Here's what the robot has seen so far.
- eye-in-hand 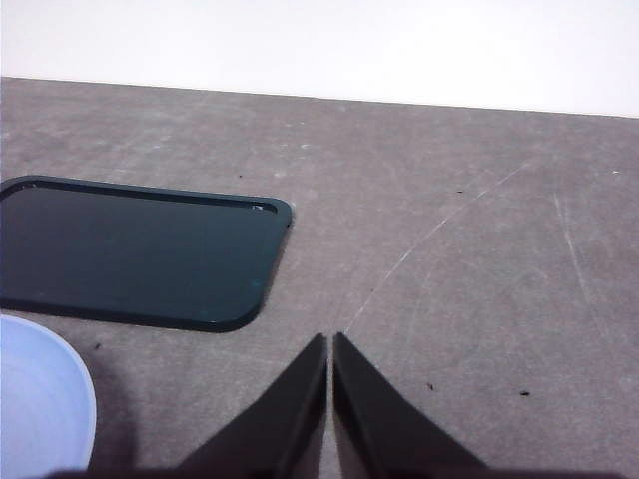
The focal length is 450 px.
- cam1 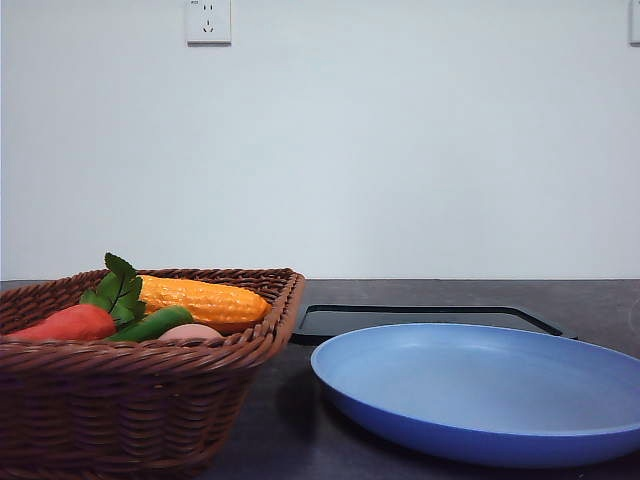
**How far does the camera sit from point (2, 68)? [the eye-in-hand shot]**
approx. 728 millimetres

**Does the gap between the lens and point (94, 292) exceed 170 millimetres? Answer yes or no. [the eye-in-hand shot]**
yes

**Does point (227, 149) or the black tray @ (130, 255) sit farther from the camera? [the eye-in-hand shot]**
point (227, 149)

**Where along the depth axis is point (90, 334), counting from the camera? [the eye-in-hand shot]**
approx. 278 millimetres

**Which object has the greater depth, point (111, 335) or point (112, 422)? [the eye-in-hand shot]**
point (111, 335)

